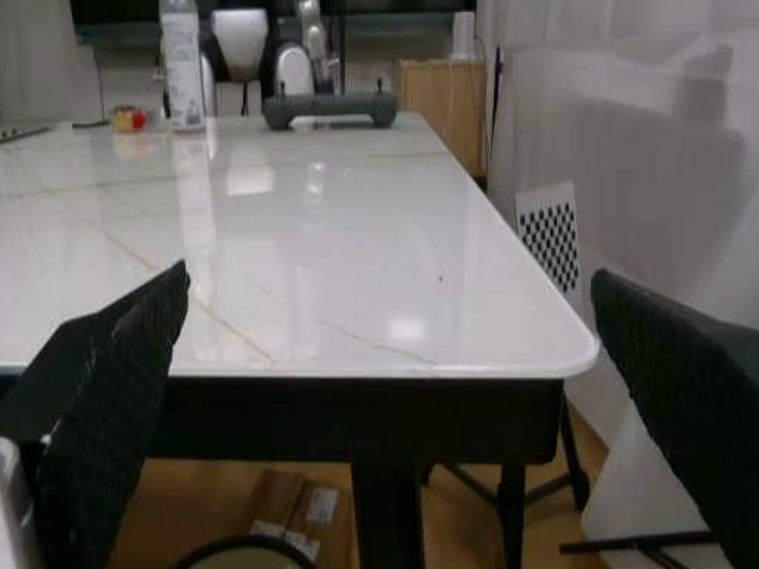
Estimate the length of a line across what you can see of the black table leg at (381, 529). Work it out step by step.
Real size: about 4.2 cm
Edge pixels: (359, 531), (421, 527)
Size in pixels = sqrt((421 - 359)^2 + (531 - 527)^2) = 62 px
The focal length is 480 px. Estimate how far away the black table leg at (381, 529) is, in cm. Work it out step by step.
Depth = focal length * real size / size in pixels = 480 * 4.2 / 62 = 32.5 cm
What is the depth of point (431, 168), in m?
0.512
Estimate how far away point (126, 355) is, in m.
0.091
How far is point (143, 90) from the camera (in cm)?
256.9
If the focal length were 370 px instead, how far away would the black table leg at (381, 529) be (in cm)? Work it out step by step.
Depth = focal length * real size / size in pixels = 370 * 4.2 / 62 = 25.1 cm
